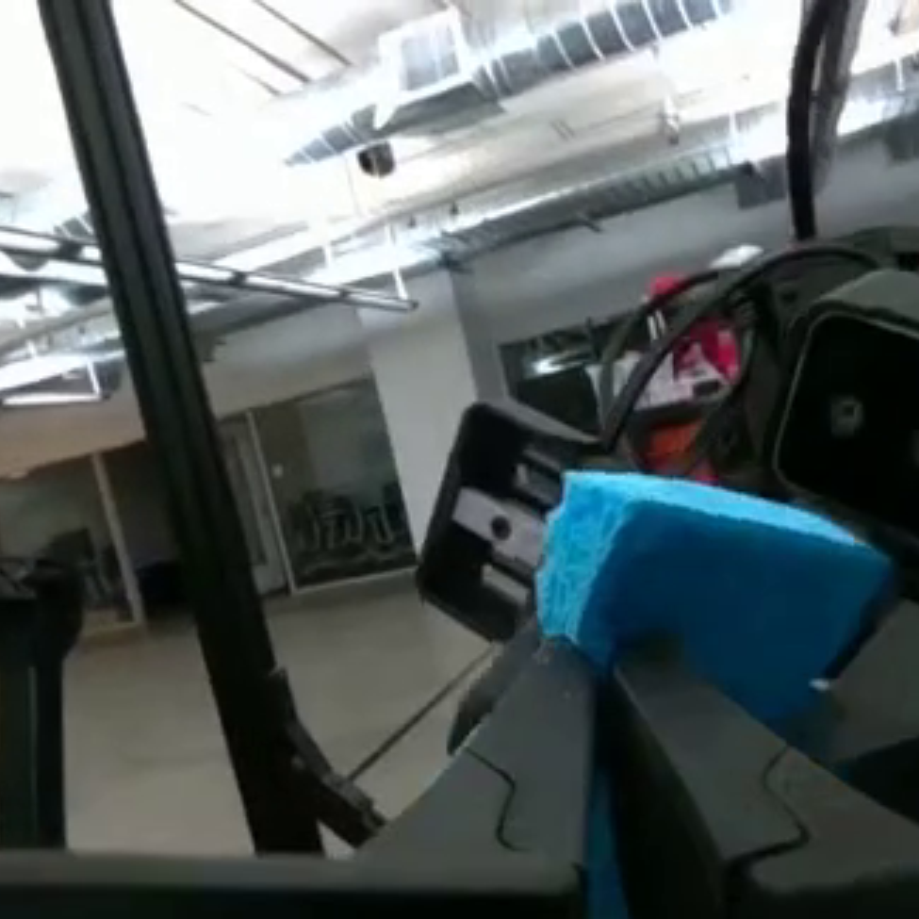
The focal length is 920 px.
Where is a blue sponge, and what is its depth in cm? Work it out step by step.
Position in the image: (697, 564)
Edge pixels: (548, 538), (848, 638)
Size in pixels = sqrt((848 - 548)^2 + (638 - 538)^2) = 316 px
True size ≈ 3.7 cm
Distance = focal length * true size / size in pixels = 920 * 3.7 / 316 = 10.8 cm
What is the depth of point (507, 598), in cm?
23.1
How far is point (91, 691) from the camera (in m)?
5.069
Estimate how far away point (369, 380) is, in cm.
525.9
